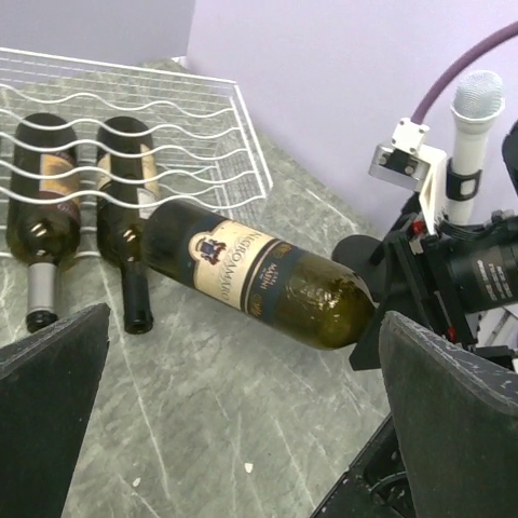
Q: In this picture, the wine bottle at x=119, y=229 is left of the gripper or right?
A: left
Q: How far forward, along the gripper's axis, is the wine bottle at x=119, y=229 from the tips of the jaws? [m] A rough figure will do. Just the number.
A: 0.26
